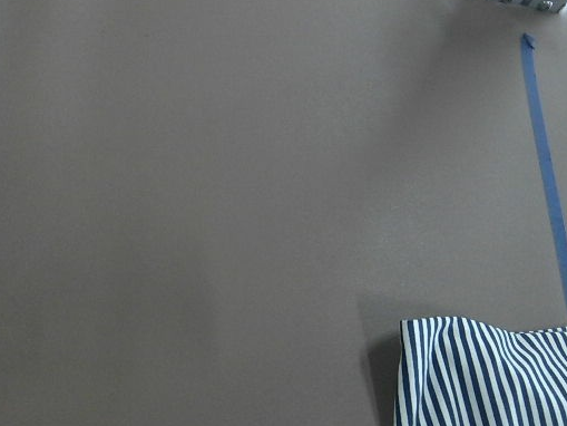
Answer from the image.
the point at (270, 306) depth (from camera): 28.2 centimeters.
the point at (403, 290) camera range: 30.4 centimeters.
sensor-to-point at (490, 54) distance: 39.6 centimeters.
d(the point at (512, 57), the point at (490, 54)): 1.8 centimeters.
